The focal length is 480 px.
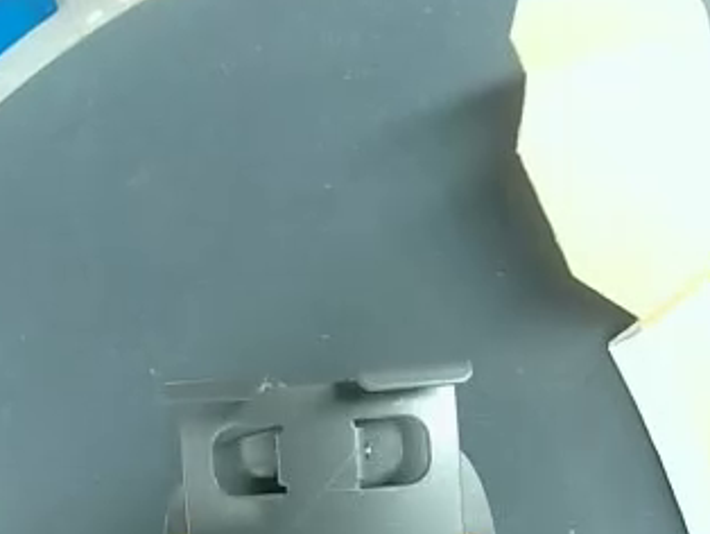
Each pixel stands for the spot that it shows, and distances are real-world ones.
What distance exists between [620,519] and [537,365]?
0.352 feet

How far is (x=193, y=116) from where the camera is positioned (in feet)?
1.03

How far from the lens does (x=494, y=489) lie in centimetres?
22.8

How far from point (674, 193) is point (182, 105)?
32.3 cm

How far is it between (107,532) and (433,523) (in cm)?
23.8

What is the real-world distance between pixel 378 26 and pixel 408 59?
4.4cm

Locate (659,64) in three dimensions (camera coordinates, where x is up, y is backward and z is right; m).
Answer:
(0.135, -0.228, 0.181)

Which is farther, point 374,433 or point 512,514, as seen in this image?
point 512,514

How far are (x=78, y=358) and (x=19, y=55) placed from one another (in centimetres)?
191.9

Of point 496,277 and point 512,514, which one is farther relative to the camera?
point 496,277

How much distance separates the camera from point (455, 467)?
9.2 cm

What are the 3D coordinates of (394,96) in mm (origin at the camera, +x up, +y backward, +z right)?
(118, -312, 27)

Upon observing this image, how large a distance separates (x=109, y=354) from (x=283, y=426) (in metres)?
0.22

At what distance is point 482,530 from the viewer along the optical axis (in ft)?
0.33

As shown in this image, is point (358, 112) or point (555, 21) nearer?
point (555, 21)

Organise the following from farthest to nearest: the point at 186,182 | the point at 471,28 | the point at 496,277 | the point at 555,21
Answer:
the point at 471,28 > the point at 186,182 > the point at 496,277 > the point at 555,21

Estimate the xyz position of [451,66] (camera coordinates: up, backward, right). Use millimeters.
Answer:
(148, -321, 69)

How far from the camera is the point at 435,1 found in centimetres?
34.7

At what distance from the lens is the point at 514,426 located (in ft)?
0.78

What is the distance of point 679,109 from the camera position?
0.23 metres

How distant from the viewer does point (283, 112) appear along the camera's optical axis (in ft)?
1.02

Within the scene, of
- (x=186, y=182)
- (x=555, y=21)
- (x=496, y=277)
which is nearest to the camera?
(x=555, y=21)

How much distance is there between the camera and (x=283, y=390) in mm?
96
